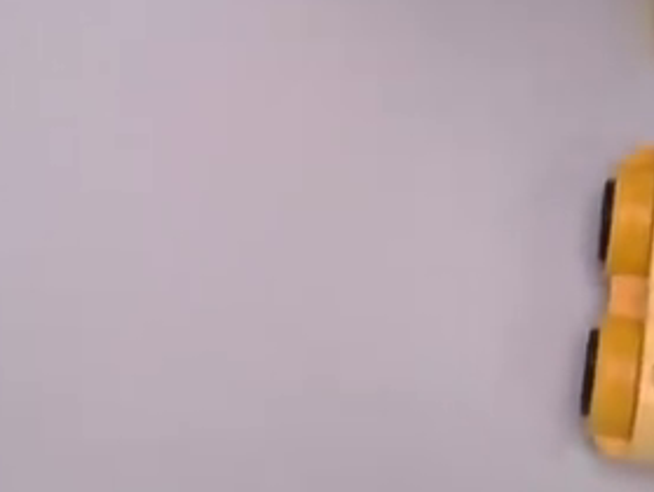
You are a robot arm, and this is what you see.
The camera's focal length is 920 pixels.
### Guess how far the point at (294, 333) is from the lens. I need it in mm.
321 mm

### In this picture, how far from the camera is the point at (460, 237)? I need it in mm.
316 mm

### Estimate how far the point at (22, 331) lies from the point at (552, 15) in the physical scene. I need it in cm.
22.9 cm

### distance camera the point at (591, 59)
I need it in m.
0.320 m

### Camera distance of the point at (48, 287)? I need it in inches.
13.7 in

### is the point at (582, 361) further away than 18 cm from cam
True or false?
True

